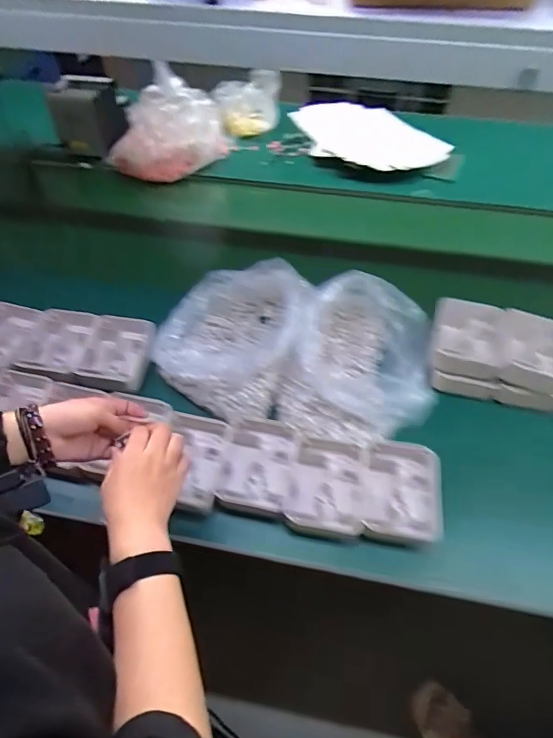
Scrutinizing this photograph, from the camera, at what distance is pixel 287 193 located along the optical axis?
1.08m

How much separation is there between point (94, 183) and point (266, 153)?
47.8cm

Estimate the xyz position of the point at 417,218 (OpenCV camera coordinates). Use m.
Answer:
(0.336, -0.357, 1.073)

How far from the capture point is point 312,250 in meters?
0.97

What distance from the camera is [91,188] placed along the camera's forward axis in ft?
4.06

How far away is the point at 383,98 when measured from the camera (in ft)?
4.10

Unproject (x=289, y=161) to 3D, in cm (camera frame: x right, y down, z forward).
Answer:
(3.4, -54.2, 117.6)

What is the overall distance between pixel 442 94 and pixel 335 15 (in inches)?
35.22

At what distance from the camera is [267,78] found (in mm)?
1198

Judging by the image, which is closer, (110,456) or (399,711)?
(110,456)

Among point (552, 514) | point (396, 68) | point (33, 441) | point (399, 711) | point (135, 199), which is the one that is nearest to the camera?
point (33, 441)

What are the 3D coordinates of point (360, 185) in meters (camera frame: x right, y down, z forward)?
(0.204, -0.443, 1.090)

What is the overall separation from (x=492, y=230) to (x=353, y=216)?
32.3cm

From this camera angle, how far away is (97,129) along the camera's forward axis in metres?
1.17

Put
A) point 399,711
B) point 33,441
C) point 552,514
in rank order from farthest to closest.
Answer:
point 399,711 → point 552,514 → point 33,441

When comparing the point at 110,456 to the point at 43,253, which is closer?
the point at 110,456

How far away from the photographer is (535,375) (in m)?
0.65

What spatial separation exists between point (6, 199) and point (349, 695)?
4.741 ft

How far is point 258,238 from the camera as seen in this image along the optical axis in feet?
3.22

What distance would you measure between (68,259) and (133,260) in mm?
168

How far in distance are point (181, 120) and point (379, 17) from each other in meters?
0.64

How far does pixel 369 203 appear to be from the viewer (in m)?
1.09
